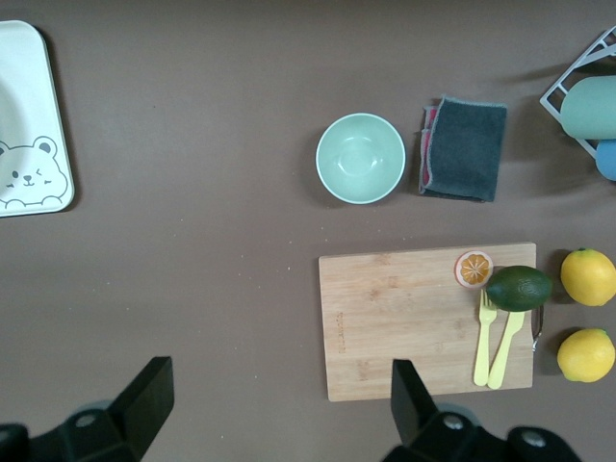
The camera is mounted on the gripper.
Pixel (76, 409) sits 614 mm from the camera.
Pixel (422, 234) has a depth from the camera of 568 mm.
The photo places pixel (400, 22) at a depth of 523 mm.
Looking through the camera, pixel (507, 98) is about 537 mm away.
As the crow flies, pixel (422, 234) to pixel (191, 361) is 420 mm.
